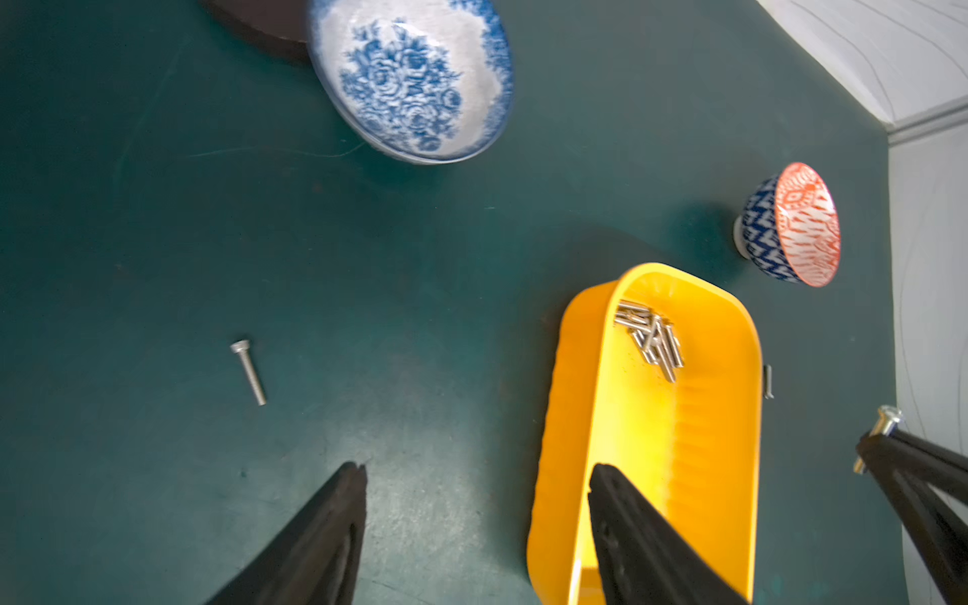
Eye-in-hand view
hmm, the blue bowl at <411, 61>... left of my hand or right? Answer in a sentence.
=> Compared with the jaws, the blue bowl at <411, 61> is off to the left.
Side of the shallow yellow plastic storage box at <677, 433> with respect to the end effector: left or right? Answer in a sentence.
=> Relative to the end effector, the shallow yellow plastic storage box at <677, 433> falls on the right.
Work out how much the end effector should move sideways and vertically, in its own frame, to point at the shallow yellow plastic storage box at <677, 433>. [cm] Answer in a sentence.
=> To center the shallow yellow plastic storage box at <677, 433> on the tool axis, the gripper moves 17.5 cm right and 15.1 cm down.
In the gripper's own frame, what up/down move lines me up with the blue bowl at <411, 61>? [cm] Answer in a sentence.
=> The up/down move of the end effector in its own frame that lines it up with the blue bowl at <411, 61> is 11.5 cm up.
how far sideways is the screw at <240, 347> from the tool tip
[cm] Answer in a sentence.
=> With respect to the gripper tips, the lateral displacement of the screw at <240, 347> is 12.9 cm left.
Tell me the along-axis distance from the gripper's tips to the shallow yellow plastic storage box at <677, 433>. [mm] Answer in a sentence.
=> In the pointing direction, the distance still to close between the jaws and the shallow yellow plastic storage box at <677, 433> is 152 mm.
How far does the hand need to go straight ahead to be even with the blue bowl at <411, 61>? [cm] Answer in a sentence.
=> The axial distance from the jaws to the blue bowl at <411, 61> is 20.1 cm.
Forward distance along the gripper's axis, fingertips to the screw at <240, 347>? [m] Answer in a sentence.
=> The approach-axis offset between the TCP and the screw at <240, 347> is 0.088 m.
